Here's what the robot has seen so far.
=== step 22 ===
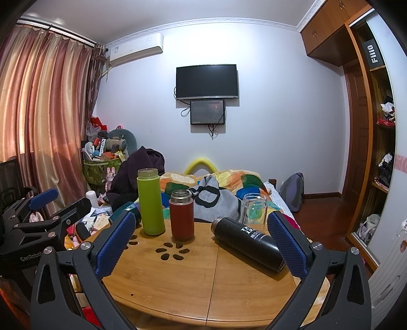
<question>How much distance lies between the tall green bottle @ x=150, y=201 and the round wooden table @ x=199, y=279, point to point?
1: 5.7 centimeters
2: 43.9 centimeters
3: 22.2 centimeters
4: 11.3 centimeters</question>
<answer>3</answer>
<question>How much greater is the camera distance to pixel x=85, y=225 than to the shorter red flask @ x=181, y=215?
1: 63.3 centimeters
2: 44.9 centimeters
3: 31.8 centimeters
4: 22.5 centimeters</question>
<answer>3</answer>
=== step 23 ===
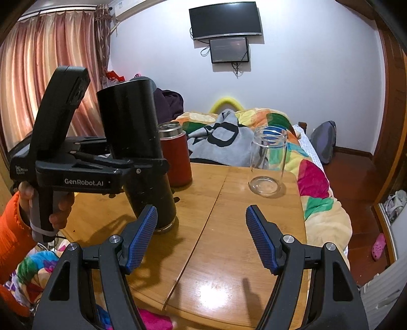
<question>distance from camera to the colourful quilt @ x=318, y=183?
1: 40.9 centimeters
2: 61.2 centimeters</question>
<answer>1</answer>
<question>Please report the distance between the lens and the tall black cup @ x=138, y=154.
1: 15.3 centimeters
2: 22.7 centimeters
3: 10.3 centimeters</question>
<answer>1</answer>
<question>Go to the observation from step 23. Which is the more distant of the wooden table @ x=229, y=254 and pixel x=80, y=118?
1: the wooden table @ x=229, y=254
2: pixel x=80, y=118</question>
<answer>2</answer>
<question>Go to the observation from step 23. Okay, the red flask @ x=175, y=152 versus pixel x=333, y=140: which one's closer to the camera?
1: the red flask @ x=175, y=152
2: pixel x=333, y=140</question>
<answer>1</answer>
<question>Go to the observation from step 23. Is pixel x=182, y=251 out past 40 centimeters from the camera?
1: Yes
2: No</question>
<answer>2</answer>
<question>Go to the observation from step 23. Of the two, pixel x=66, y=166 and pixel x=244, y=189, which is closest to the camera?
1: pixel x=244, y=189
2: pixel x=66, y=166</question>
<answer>2</answer>
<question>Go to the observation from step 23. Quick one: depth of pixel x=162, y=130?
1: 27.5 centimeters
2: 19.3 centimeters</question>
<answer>1</answer>
